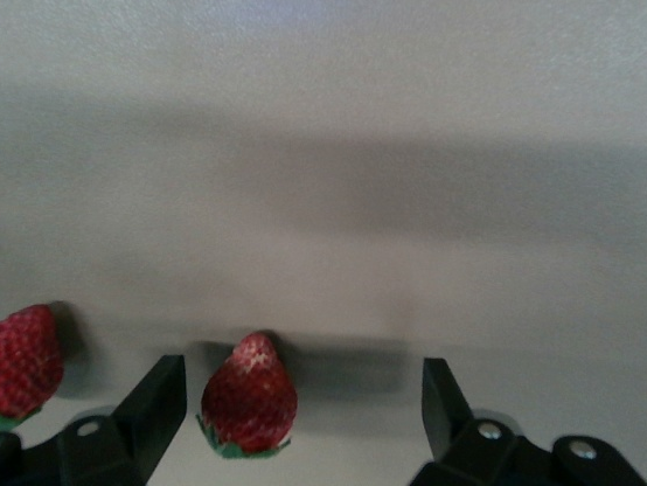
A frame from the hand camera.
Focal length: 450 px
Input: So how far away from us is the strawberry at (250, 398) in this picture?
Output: Somewhere near 14.1 cm.
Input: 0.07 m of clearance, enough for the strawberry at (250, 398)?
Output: Yes
